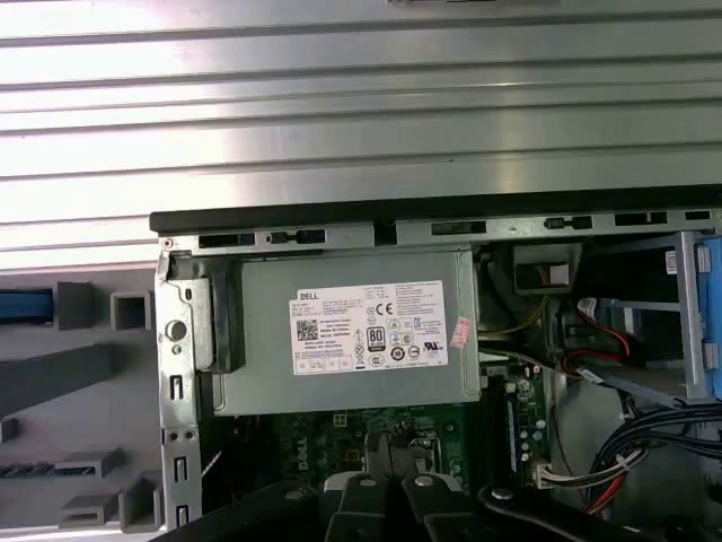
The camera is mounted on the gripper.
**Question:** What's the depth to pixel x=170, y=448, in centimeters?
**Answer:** 20.5 centimeters

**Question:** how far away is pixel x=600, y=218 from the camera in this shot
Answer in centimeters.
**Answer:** 21.8 centimeters

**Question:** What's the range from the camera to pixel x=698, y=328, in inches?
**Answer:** 8.6 inches

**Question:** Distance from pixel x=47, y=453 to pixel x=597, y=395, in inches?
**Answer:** 18.1 inches

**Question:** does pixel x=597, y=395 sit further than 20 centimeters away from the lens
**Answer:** Yes

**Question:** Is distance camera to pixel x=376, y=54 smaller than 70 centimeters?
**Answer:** Yes

